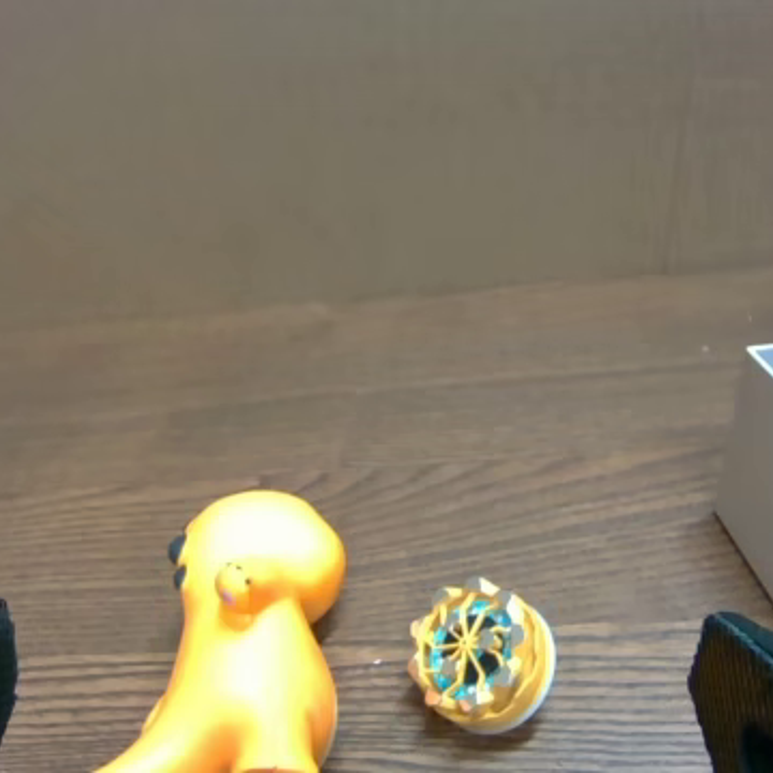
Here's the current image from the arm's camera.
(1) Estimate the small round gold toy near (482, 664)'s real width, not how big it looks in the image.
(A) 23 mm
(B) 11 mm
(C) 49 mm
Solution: C
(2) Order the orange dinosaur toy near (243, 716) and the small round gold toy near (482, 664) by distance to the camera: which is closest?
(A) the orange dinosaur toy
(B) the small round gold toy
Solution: A
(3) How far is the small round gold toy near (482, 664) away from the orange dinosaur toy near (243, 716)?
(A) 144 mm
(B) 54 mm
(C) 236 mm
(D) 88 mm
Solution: D
